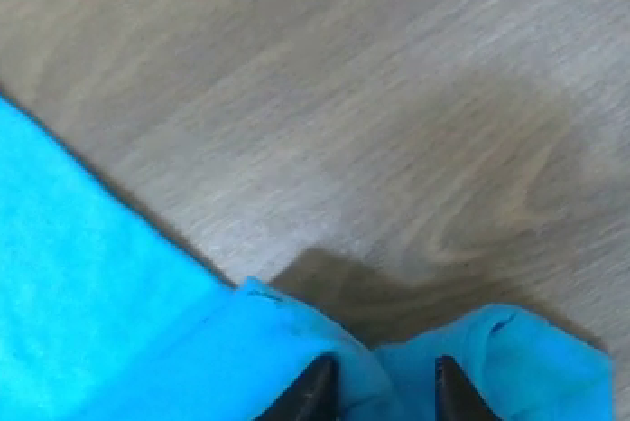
Along the line the hand is pointing, how far ahead of the fingertips does the cloth at column 27, row 344 lie (cm)? No need to be exact. Reply in plain English.
The along-axis distance from the fingertips to the cloth at column 27, row 344 works out to 3 centimeters.
how far left or right do the fingers have to go to be in line with the cloth at column 27, row 344
Measure in cm. No need to be exact. Reply in plain English.
The lateral move that lines the hand up with the cloth at column 27, row 344 is 10 centimeters to the left.
